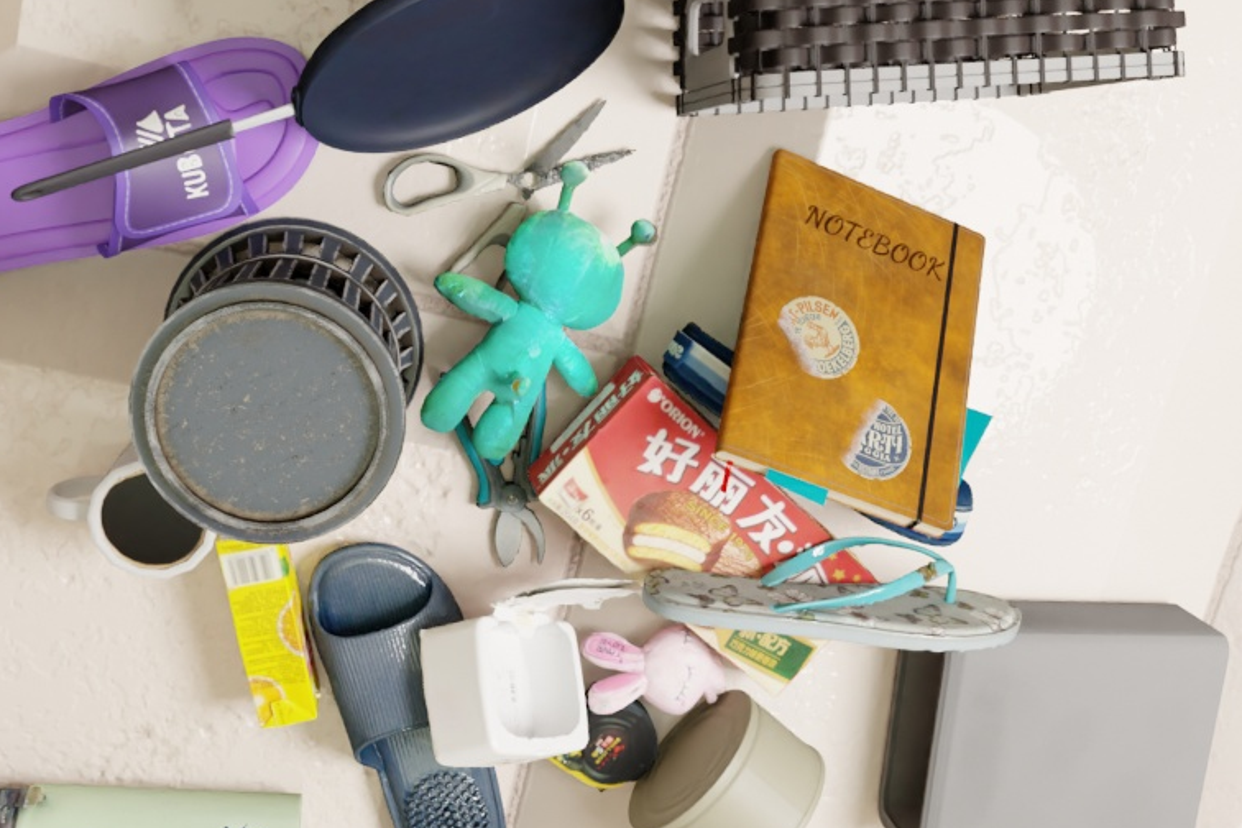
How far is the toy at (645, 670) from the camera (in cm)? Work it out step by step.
Edge pixels: (588, 690), (726, 678)
Actual size across the view: about 9.8 cm
Size in the image = sqrt((726 - 588)^2 + (690 - 678)^2) = 139 px
Focal length: about 1510 px
Distance = focal length * actual size / size in the image = 1510 * 9.8 / 139 = 106.5 cm
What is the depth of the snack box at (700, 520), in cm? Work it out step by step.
Edge pixels: (569, 420), (815, 646)
Actual size across the view: about 23.0 cm
Size in the image = sqrt((815 - 569)^2 + (646 - 420)^2) = 334 px
Distance = focal length * actual size / size in the image = 1510 * 23.0 / 334 = 104.0 cm
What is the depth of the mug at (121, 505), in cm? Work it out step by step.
Edge pixels: (87, 476), (179, 574)
Actual size across the view: about 8.5 cm
Size in the image = sqrt((179 - 87)^2 + (574 - 476)^2) = 134 px
Distance = focal length * actual size / size in the image = 1510 * 8.5 / 134 = 95.8 cm
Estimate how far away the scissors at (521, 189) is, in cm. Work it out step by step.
Edge pixels: (411, 215), (603, 100)
Actual size across the view: about 14.5 cm
Size in the image = sqrt((603 - 411)^2 + (215 - 100)^2) = 224 px
Distance = focal length * actual size / size in the image = 1510 * 14.5 / 224 = 97.7 cm
